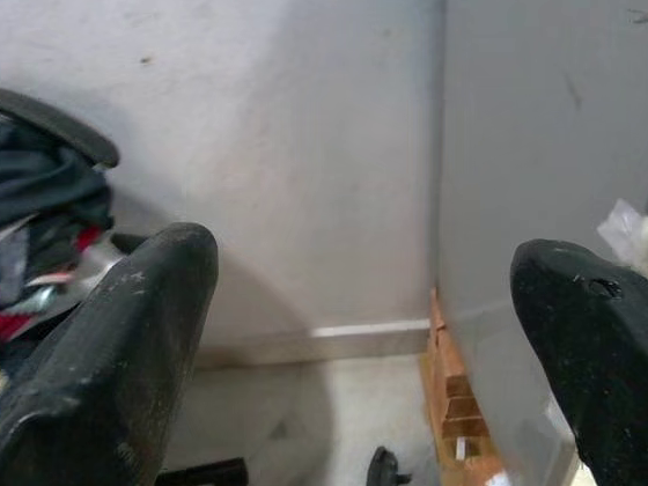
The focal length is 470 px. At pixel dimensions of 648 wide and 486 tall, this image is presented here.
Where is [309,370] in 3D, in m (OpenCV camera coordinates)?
(-0.031, 0.269, 1.001)

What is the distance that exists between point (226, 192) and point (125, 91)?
0.213 metres

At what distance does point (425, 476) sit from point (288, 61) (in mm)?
720

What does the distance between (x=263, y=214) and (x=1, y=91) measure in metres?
0.401

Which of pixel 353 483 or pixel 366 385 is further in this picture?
pixel 366 385

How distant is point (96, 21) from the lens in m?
0.625

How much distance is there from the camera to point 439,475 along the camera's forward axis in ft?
2.696

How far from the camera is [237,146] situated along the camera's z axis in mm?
736

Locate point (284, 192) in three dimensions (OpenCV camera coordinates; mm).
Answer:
(-68, -84, 788)

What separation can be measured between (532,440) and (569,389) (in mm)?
471

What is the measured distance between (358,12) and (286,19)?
0.097 metres

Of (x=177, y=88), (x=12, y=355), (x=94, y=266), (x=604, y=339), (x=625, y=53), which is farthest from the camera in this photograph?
(x=177, y=88)

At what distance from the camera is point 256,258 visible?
33.98 inches

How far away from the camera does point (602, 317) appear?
69 mm

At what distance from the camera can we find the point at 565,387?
7.8cm

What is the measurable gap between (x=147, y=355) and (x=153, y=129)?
2.353 feet

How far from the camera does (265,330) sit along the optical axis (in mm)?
964

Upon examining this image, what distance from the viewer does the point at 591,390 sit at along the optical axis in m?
0.071

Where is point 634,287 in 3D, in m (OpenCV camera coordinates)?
(0.047, 0.007, 0.070)

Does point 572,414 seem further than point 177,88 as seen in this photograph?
No

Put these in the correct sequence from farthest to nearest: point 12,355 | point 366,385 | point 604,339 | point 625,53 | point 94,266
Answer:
1. point 366,385
2. point 94,266
3. point 12,355
4. point 625,53
5. point 604,339

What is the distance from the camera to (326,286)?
897 millimetres

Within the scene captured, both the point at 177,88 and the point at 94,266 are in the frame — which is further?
the point at 177,88
